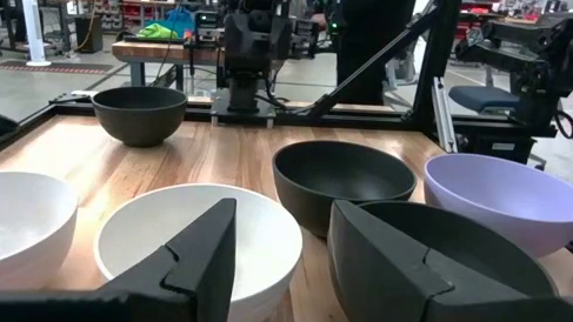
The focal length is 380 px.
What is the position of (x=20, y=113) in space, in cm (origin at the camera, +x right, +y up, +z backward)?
(-233.3, 41.8, -313.5)

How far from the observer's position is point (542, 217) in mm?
442

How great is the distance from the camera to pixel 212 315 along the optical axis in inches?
2.83

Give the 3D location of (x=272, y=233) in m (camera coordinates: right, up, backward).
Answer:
(-0.012, -0.061, -0.322)

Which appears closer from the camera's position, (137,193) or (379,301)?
(379,301)

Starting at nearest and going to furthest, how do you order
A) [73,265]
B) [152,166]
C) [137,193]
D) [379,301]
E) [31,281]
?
[379,301], [31,281], [73,265], [137,193], [152,166]

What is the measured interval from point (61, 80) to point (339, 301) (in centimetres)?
478.9

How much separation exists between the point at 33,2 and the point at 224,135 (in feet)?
17.547

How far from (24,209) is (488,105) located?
2999 mm

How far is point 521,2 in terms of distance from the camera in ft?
13.785

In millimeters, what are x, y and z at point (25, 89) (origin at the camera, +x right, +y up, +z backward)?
(-2728, 744, -3731)

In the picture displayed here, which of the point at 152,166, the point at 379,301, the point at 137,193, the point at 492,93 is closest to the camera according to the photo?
the point at 379,301

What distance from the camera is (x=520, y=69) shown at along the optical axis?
2.665 feet

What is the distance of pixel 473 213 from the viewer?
0.364m

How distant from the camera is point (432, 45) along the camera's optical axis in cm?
73.7

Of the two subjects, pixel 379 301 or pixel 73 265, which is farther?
pixel 73 265

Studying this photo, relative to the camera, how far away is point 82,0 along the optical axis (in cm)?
479.3

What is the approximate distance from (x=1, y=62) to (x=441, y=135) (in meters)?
5.792

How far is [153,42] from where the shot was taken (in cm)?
175.9

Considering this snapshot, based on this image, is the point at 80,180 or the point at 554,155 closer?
the point at 80,180

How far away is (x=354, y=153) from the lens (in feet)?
1.581

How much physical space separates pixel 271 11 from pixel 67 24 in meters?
5.644

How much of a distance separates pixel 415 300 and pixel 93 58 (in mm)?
6026
